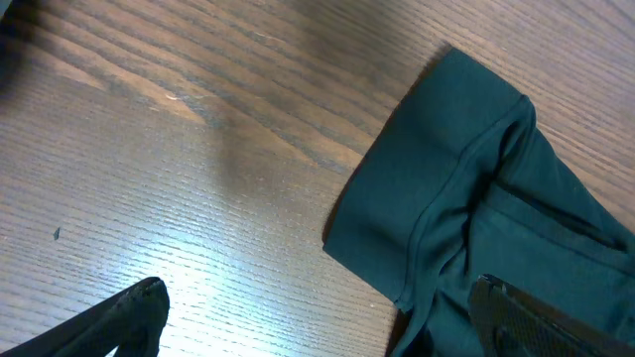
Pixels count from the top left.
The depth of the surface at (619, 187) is 28.0 cm.
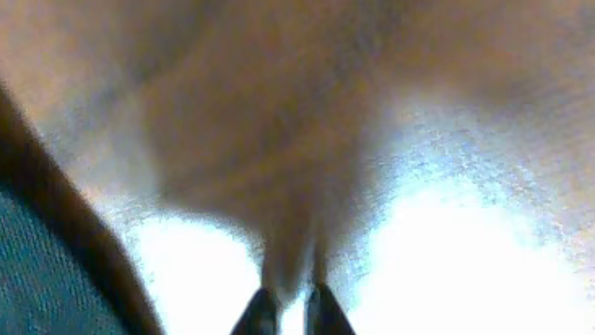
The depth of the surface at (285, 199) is 9.2 cm.
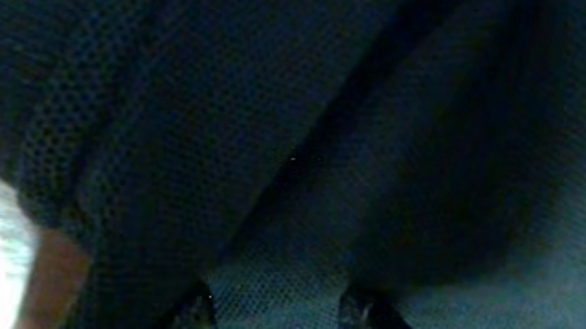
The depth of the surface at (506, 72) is 8.9 cm.
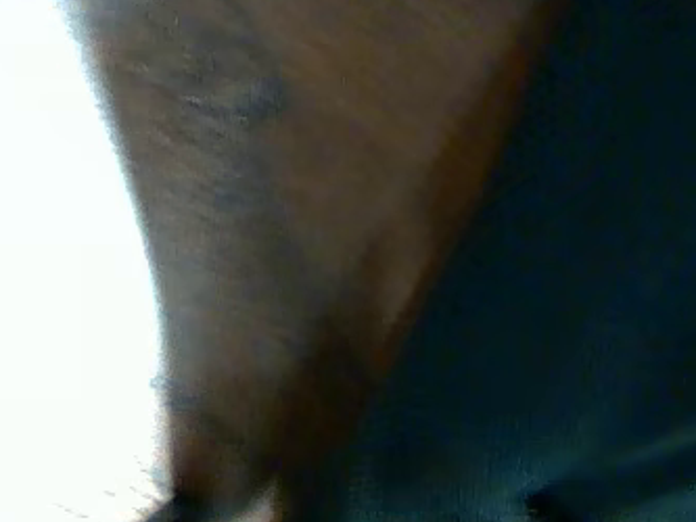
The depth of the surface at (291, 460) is 8.6 cm.
